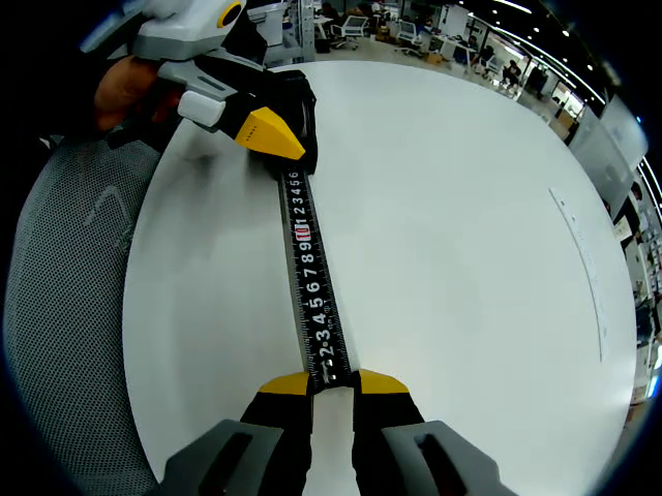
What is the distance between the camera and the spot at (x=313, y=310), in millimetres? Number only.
121

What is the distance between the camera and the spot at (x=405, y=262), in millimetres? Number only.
156

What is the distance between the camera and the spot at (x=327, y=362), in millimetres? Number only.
108

